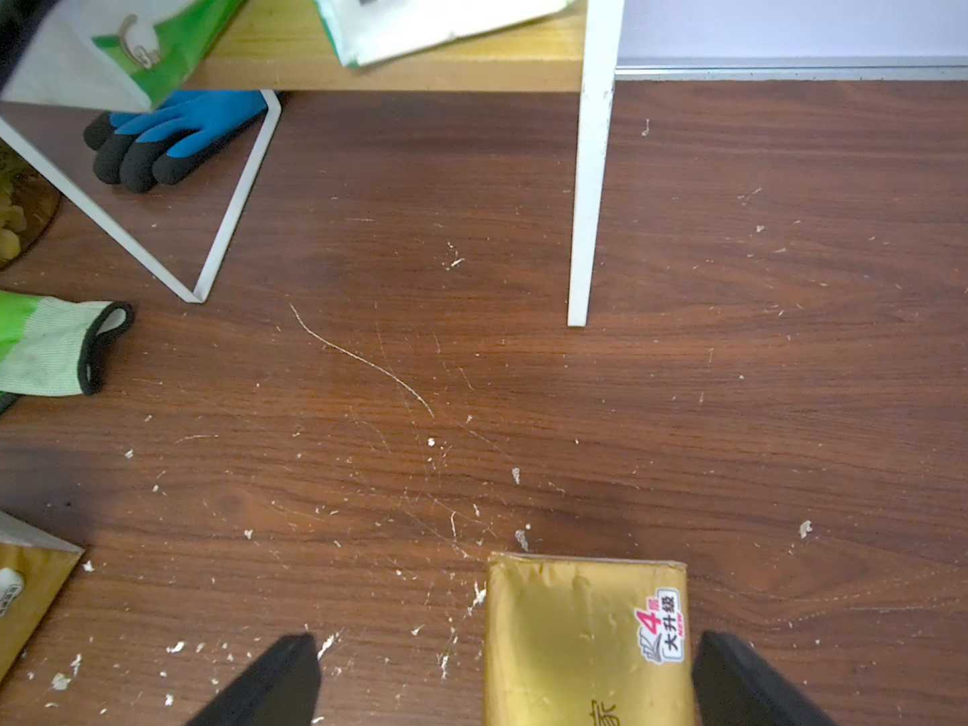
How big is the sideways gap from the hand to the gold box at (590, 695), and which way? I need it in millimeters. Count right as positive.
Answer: +34
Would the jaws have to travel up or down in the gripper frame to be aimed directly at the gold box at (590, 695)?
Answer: down
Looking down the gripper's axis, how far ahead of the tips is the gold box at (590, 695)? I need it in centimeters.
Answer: 4.4
